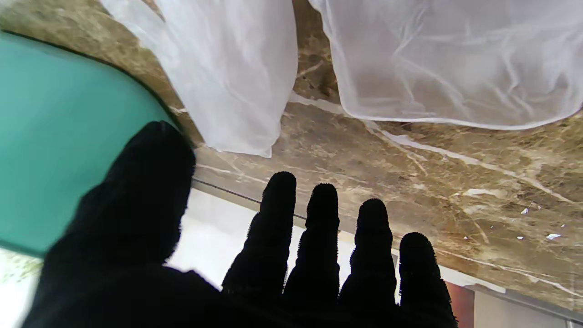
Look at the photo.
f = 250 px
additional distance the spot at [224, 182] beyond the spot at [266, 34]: 0.293 metres
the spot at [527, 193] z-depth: 0.168 metres
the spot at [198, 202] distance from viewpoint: 0.514 metres
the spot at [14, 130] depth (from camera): 0.184 metres
